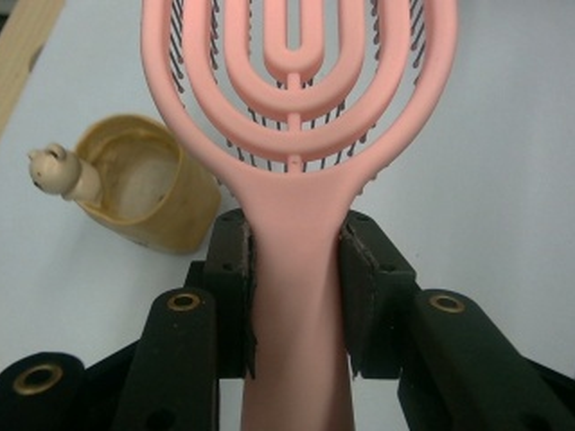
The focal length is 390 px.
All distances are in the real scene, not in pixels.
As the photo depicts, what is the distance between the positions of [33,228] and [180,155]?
0.183 m

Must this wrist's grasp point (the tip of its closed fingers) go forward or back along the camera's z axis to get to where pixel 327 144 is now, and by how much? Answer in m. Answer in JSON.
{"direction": "back", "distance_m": 0.029}

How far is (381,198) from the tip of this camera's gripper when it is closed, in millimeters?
173

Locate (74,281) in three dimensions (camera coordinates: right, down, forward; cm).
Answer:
(-16.3, 5.0, 28.5)

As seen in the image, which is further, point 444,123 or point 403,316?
point 444,123

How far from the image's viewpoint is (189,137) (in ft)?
0.280

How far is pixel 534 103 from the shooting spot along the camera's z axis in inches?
10.99

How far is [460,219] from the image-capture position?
10.30 inches

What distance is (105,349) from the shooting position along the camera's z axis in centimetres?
26.5

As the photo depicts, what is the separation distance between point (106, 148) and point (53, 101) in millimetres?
161

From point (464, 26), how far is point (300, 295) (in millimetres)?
309

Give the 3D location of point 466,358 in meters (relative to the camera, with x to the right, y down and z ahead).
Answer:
(0.023, 0.019, 0.053)

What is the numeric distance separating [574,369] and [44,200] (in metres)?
0.386

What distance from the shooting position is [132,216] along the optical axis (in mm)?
238

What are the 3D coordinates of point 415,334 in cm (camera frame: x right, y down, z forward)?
(2.0, 1.9, 6.3)

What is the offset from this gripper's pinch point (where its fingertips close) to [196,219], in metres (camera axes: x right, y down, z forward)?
(-0.060, -0.005, 0.135)

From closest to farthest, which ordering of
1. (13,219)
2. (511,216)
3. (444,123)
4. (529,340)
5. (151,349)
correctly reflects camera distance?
(151,349) → (529,340) → (511,216) → (444,123) → (13,219)

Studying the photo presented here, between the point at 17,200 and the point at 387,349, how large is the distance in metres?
0.354

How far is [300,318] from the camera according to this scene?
0.076 m

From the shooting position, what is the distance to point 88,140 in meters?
0.229

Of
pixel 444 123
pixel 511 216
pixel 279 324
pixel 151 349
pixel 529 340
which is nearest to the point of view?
pixel 151 349

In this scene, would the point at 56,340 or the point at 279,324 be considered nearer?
the point at 279,324

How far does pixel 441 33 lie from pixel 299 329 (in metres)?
0.068

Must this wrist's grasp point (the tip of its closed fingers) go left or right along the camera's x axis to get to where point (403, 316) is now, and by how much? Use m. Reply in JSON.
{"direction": "right", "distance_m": 0.019}

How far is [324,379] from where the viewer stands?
0.246 feet

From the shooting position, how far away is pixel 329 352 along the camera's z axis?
76 mm

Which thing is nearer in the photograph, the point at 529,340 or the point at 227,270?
the point at 227,270
